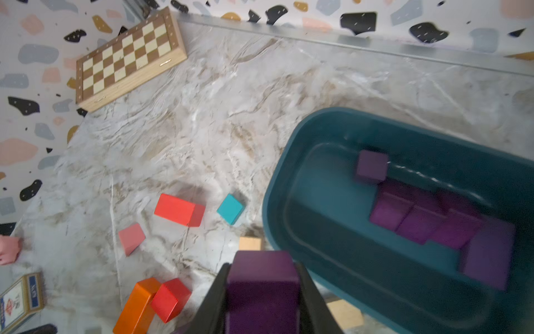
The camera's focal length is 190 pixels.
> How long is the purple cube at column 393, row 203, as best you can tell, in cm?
My estimate is 5.4 centimeters.
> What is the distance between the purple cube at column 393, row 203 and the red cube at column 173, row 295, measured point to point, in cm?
approx 27.6 centimeters
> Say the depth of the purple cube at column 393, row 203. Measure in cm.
It's roughly 20.3 centimeters from the lens.
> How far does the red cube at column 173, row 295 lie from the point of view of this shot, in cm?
23.0 centimeters, roughly.
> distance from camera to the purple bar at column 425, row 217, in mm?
Roughly 195 millimeters from the viewpoint.
